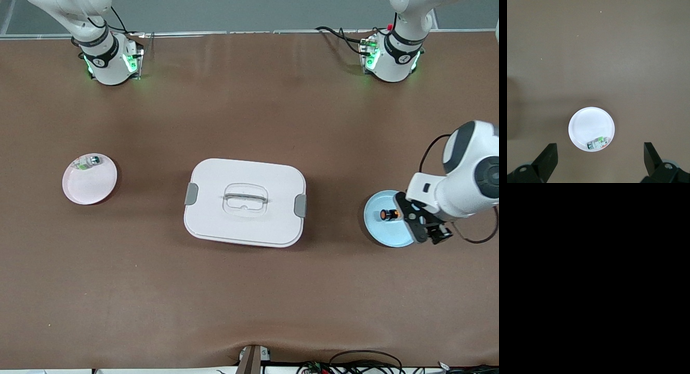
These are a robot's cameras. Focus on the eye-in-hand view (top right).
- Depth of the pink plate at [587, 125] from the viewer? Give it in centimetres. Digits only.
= 60.0
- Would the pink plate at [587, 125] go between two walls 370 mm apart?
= Yes
